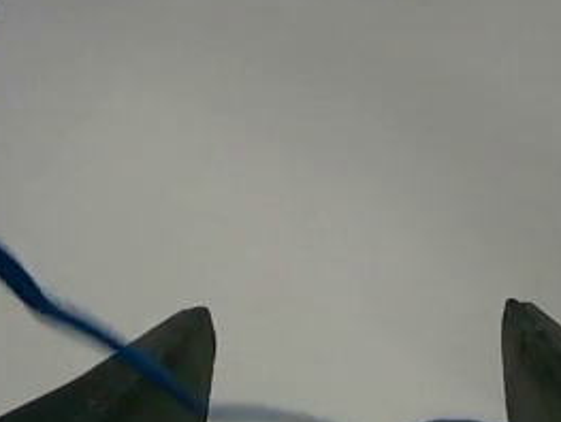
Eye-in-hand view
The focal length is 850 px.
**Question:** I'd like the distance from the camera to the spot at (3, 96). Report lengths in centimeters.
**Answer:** 57.3 cm

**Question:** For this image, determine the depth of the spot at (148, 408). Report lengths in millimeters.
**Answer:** 111 mm

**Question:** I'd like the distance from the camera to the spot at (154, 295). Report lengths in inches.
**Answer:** 16.7 in

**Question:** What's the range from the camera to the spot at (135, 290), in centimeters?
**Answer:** 43.3 cm

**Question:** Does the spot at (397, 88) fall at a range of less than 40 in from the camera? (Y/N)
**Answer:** Y

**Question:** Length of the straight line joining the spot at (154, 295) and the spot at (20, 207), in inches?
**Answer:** 5.1 in

